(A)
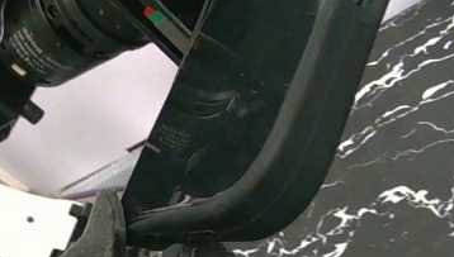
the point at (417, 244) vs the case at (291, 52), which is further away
the point at (417, 244)
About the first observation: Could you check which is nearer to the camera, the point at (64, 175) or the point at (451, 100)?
the point at (451, 100)
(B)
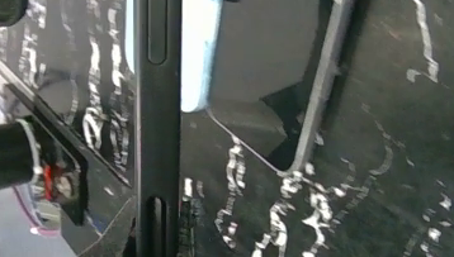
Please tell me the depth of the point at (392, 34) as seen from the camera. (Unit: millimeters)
199 millimetres
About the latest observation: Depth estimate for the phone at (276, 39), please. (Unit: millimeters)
240 millimetres
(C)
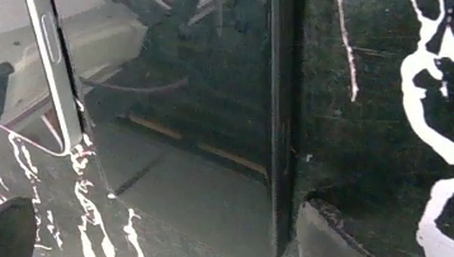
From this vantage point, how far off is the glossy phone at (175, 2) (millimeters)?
131 millimetres
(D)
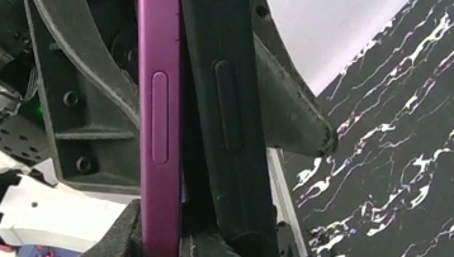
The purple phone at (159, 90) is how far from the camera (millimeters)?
99 millimetres
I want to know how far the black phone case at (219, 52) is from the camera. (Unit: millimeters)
100 millimetres
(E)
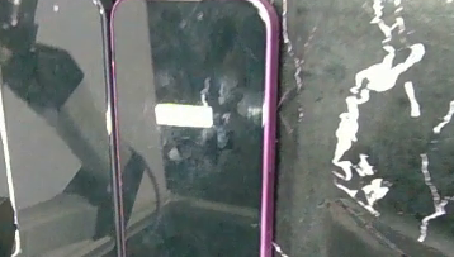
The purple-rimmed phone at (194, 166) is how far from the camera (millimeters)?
222 millimetres
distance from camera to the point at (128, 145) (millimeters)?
241 millimetres
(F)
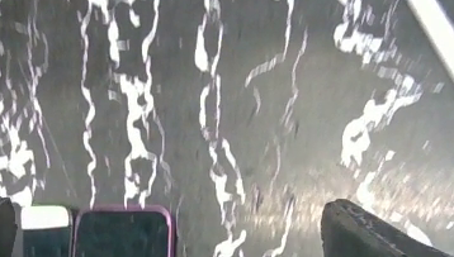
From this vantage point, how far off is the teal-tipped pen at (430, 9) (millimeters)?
360 millimetres
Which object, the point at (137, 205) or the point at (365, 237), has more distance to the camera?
the point at (137, 205)
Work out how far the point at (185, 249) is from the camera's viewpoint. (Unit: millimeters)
362 millimetres
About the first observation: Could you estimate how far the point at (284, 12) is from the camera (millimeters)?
128 millimetres
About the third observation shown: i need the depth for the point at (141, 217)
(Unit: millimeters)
206 millimetres
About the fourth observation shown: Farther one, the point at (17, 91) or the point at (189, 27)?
the point at (17, 91)
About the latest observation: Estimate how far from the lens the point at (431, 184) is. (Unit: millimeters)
338 millimetres
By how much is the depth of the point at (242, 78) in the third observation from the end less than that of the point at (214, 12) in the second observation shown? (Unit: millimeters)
167 millimetres
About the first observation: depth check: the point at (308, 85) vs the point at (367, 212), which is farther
the point at (367, 212)
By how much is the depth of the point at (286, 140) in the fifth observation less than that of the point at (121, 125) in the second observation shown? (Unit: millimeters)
181 millimetres
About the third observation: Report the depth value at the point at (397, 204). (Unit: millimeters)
135 millimetres
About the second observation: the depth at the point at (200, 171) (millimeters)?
316 millimetres
